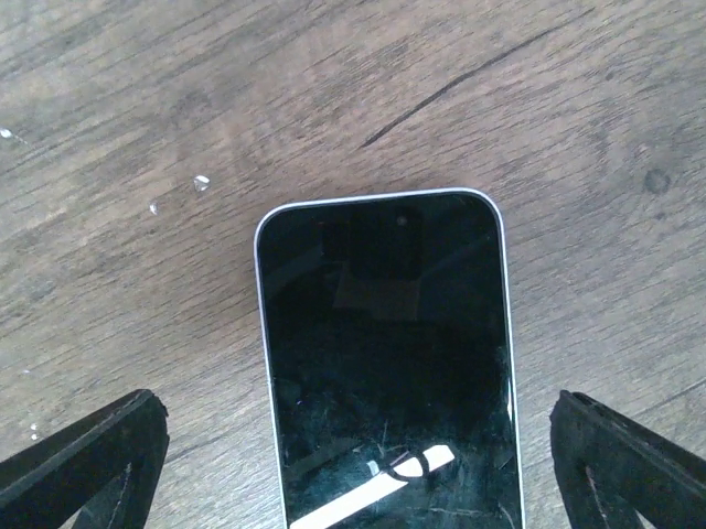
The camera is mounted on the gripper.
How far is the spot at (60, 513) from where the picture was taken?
Approximately 0.063 m
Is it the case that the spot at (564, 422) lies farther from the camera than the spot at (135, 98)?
No
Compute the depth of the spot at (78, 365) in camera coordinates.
Approximately 0.136 m
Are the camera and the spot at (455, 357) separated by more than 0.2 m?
No
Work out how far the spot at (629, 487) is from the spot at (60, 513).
Approximately 0.088 m
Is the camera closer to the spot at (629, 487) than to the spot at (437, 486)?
Yes
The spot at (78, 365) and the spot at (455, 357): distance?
Approximately 0.118 m
